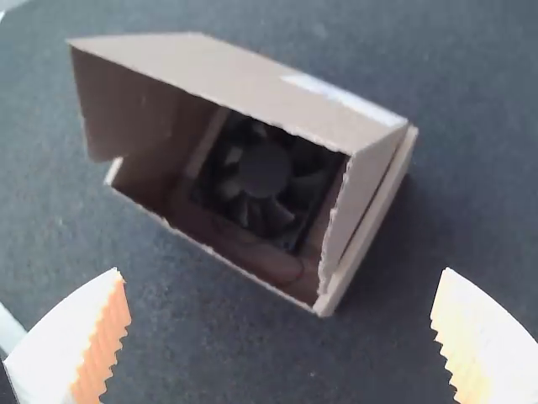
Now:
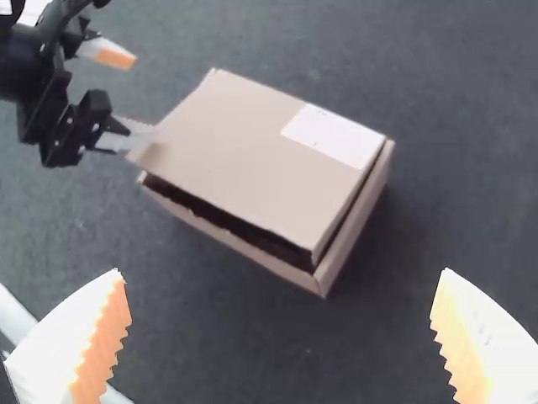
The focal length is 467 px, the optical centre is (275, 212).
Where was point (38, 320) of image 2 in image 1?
[26, 327]
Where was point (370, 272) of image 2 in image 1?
[386, 282]
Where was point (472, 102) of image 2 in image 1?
[509, 72]
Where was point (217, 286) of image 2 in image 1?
[209, 296]
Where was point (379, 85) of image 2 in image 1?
[399, 49]
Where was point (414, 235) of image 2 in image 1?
[439, 237]
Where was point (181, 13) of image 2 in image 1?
out of view
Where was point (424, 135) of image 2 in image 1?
[454, 112]
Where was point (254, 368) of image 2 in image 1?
[252, 390]
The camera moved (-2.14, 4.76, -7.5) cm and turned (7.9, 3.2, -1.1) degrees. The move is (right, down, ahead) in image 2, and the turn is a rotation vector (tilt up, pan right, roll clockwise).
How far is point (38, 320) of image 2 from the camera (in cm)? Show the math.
In image 1: (26, 327)
Lens distortion: too large to triangulate
Depth ≈ 44.5 cm
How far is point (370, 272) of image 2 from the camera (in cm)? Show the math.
In image 1: (386, 282)
Lens distortion: small
With the camera's turn undone = (386, 282) rotated by (-7.9, -3.2, 1.1) degrees = (360, 350)
Parallax in y = 350 - 272 = 78 px
Pixels from centre = 350 - 212 = 138 px
Depth = (focal length × move down - pixels from centre × move ahead) / parallax = (467 × 4.76 - 138 × (-7.5)) / 78 = (2222.92 - (-1035)) / 78 = 3257.92 / 78 = 41.8 cm
